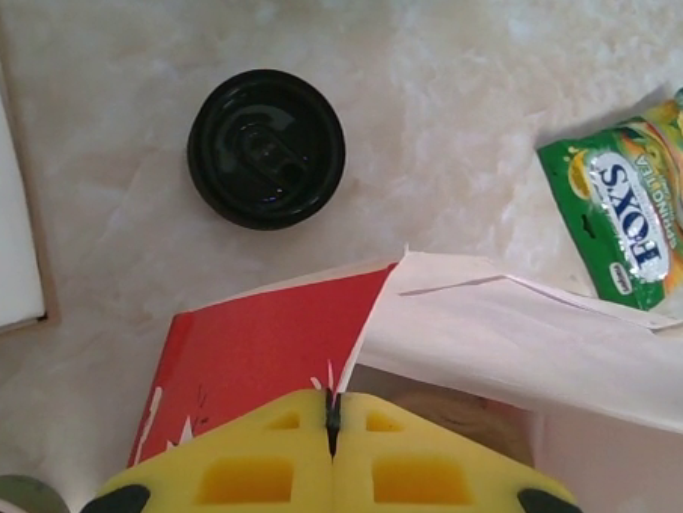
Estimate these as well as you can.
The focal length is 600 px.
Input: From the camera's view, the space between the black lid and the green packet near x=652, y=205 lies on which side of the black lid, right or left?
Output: right
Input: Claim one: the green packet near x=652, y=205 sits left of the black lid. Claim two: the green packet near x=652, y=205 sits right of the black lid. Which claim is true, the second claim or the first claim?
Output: the second claim
